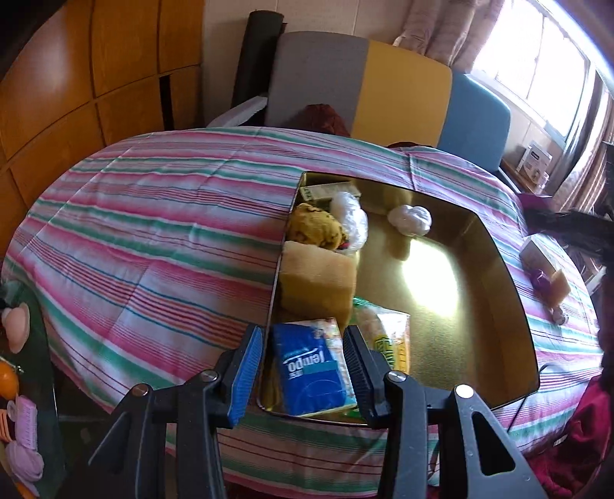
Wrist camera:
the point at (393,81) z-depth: 66.6 cm
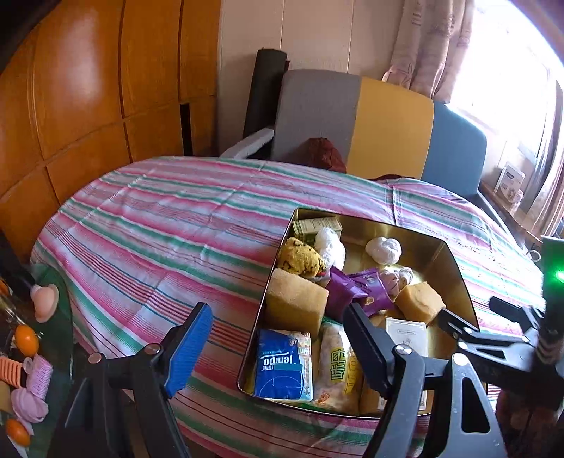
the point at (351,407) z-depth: 15.0 cm
